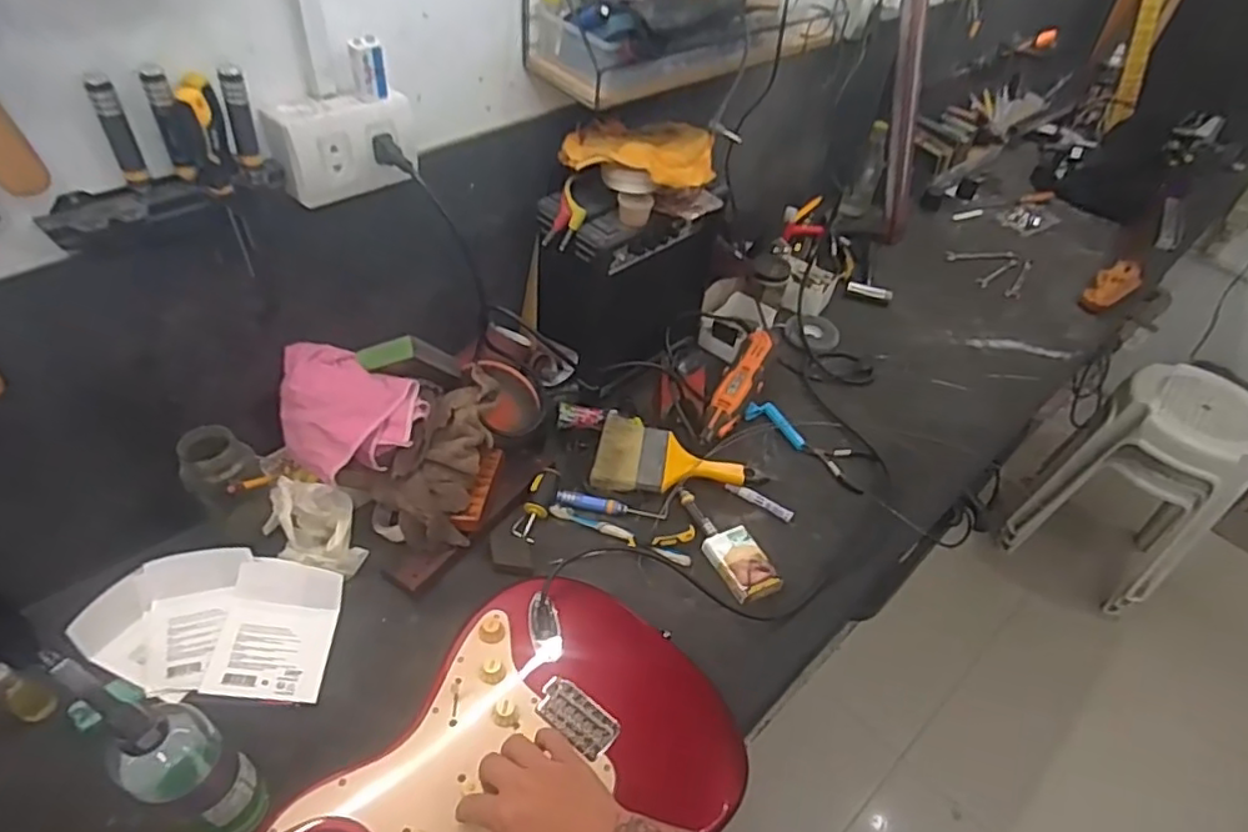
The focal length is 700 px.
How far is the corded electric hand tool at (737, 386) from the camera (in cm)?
98.5
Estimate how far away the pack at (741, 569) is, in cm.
82.5
